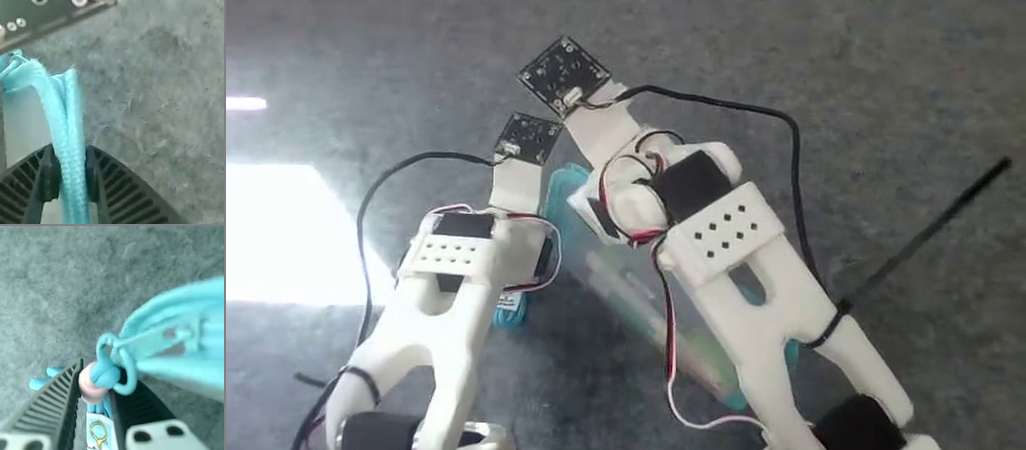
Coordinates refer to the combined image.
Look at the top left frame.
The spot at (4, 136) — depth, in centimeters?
Somewhere near 23.2 centimeters.
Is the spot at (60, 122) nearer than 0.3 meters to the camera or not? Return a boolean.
True
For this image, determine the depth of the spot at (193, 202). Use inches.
Roughly 9.8 inches from the viewpoint.
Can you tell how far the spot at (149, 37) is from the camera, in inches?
Depth: 10.0 inches.
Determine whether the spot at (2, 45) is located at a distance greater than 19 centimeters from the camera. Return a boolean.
False
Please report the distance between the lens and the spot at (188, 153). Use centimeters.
About 25.2 centimeters from the camera.
